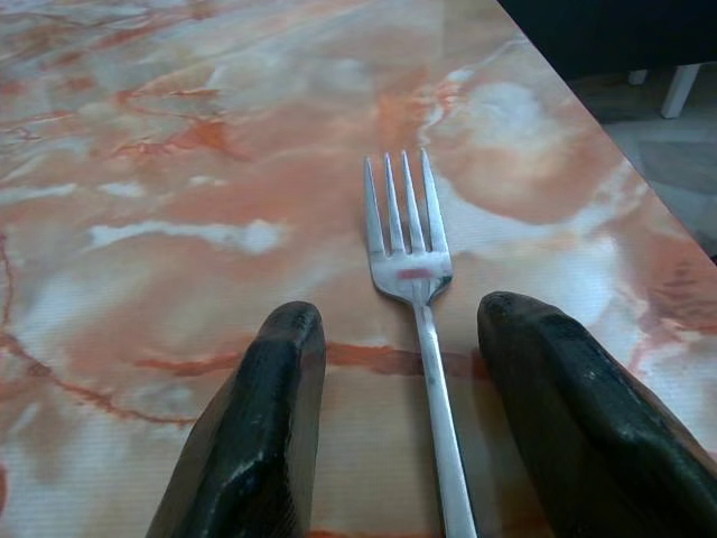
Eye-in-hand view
Query: Could you estimate how far the silver fork @ (413, 272) is from the camera?
Result: 130 mm
Query: Checking: how far is the spot at (601, 304) from my camera right now?
Result: 118 mm
Query: The spot at (399, 448) further away than the spot at (407, 238)?
Result: no
Query: Which one's further back, the spot at (242, 241) or the spot at (439, 276)?
Result: the spot at (242, 241)
